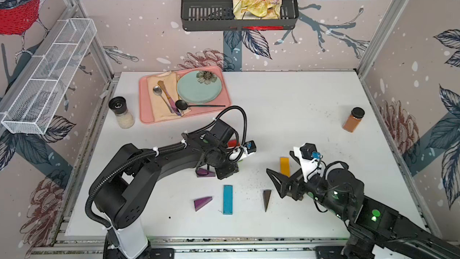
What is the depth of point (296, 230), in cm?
82.2
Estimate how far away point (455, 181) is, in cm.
78.5
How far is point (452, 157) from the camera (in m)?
0.80
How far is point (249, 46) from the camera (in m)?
1.18
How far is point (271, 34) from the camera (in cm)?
113.3
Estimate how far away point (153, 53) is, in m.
1.19
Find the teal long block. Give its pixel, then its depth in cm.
(227, 189), 87.7 cm
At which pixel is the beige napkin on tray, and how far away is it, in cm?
(161, 112), 107.8 cm
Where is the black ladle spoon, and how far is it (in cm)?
(180, 105), 108.8 cm
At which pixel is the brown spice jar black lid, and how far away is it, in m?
(350, 124), 0.991 m
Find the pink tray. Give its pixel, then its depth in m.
(173, 92), 1.138 m
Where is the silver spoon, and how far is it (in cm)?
(157, 89), 114.5 cm
